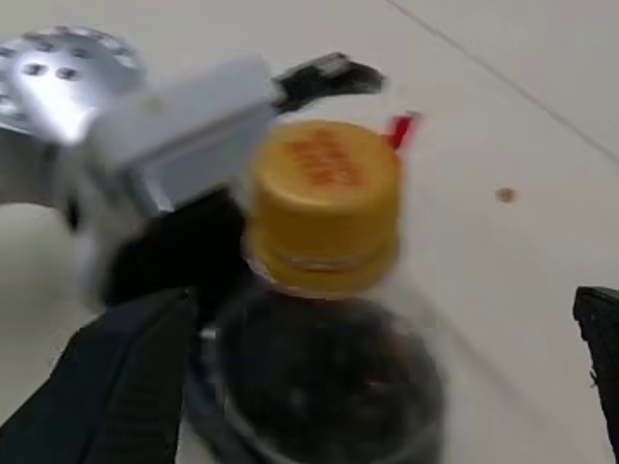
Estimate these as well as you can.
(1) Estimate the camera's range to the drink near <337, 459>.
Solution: 0.14 metres
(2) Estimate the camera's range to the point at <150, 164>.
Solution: 0.15 metres
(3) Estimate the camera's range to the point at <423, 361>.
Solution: 0.15 metres
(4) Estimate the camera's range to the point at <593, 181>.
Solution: 0.39 metres
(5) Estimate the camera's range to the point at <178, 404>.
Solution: 0.09 metres
